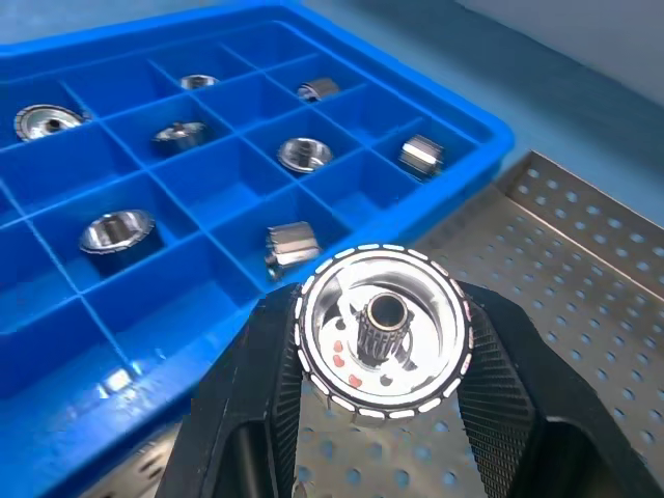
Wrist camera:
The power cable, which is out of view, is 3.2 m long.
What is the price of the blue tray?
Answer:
The price of the tray cannot be determined from the photo.
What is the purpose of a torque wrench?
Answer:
A torque wrench is used to tighten fasteners to a specified torque.
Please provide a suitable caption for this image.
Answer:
A gripper holds a round metal part beside a blue tray of metal components.
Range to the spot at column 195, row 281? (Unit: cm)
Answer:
~21.0 cm
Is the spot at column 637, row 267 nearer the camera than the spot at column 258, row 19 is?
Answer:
Yep
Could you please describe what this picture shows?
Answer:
A black gripper holds a shiny, round metal part with a ridged rim above a perforated metal surface, beside a blue compartmented tray containing several other small metal parts.
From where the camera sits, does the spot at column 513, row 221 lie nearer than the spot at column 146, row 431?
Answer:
Nope
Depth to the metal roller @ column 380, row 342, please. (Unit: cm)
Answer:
~7.8 cm
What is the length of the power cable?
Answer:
The power cable is 3.2 m long.
